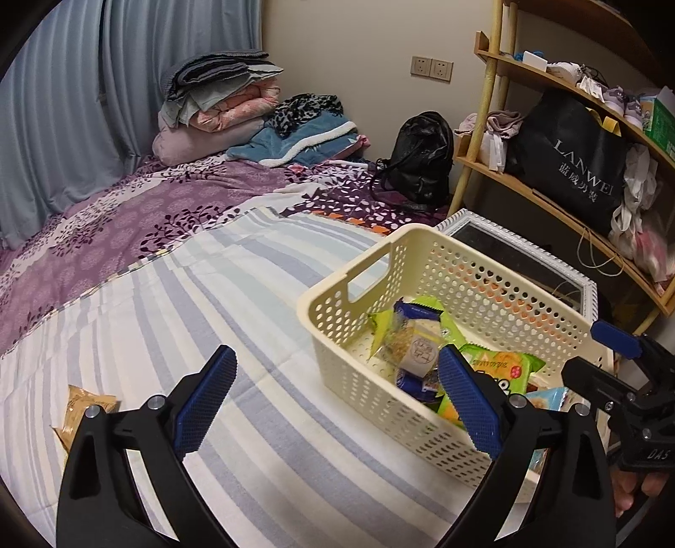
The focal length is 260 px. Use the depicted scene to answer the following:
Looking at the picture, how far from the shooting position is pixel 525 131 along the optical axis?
45.0 centimetres

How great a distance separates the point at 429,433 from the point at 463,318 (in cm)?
18.6

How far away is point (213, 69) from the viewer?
0.752 metres

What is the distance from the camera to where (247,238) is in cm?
49.3

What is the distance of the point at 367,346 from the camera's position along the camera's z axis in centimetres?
27.9

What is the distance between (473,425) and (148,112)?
163.4cm

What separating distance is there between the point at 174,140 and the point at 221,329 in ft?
3.659

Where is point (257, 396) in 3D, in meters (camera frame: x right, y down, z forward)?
(-0.077, 0.119, 0.231)

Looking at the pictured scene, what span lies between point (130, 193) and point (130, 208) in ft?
0.579

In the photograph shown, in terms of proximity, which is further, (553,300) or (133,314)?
(133,314)

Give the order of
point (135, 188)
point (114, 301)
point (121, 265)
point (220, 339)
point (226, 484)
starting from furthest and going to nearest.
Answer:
point (135, 188)
point (121, 265)
point (114, 301)
point (220, 339)
point (226, 484)

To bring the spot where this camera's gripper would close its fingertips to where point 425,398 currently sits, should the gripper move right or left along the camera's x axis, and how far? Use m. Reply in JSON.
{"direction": "right", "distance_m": 0.066}

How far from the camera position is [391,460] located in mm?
185

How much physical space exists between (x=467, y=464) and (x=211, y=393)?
0.184 meters

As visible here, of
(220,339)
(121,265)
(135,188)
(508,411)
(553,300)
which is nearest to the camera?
(508,411)

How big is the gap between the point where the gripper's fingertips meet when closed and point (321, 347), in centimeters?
6.0

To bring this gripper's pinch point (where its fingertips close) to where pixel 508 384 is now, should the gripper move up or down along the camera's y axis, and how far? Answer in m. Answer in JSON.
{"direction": "down", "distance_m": 0.035}

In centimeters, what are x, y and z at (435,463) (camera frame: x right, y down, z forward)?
(8.8, 16.4, 17.2)

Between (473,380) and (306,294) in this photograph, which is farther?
(306,294)

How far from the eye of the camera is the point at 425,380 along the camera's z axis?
170 millimetres

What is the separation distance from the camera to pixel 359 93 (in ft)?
3.176

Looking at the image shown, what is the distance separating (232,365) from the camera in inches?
4.15

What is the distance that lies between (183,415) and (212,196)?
84.8 cm

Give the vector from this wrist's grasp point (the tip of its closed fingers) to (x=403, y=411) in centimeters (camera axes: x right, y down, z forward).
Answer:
(4.6, 5.4, 2.1)

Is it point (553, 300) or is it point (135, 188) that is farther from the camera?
point (135, 188)

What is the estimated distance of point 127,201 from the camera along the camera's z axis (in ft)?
2.455

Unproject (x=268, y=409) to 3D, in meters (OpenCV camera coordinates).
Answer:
(-0.063, 0.128, 0.222)
